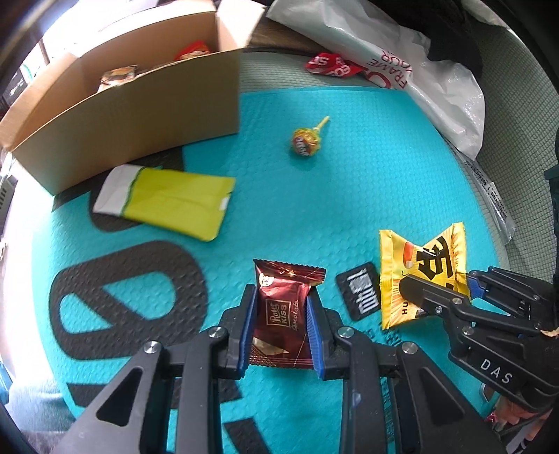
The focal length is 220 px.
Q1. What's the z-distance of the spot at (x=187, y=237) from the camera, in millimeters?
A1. 147 millimeters

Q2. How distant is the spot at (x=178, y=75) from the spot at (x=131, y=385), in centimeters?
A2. 16.9 centimeters

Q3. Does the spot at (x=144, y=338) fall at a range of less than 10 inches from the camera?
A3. yes

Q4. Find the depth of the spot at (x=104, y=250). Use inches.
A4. 5.1 inches

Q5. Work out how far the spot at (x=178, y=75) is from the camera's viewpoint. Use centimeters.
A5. 10.2 centimeters

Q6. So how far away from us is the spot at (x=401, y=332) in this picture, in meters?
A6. 0.141 meters

